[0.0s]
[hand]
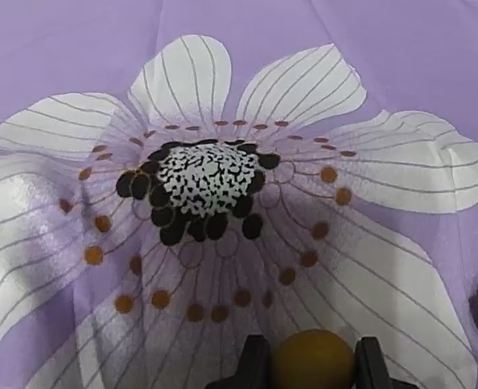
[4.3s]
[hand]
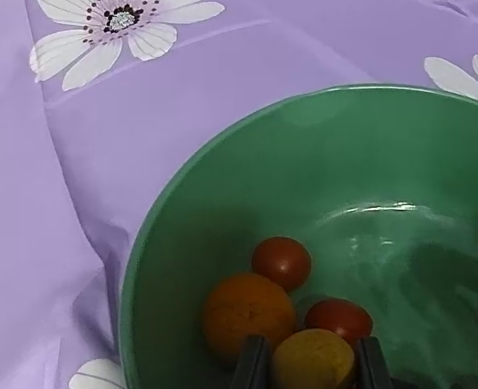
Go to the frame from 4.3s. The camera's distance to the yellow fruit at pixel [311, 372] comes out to 9.8 centimetres.
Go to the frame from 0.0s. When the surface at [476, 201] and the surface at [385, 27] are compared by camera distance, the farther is the surface at [385, 27].
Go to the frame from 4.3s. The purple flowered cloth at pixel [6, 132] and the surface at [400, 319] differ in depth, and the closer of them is the surface at [400, 319].
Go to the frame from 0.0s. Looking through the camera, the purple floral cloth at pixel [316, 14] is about 26.0 centimetres away.
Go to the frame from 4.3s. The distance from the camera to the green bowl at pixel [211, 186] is 17.5 centimetres.
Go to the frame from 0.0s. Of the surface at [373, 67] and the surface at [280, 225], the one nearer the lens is the surface at [280, 225].
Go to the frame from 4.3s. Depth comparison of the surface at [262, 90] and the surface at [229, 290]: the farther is the surface at [262, 90].
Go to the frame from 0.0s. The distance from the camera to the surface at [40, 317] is 10.1 centimetres.
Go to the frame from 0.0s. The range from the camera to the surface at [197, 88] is 20.0 centimetres.
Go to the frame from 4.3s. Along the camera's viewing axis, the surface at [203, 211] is 17.3 centimetres out.
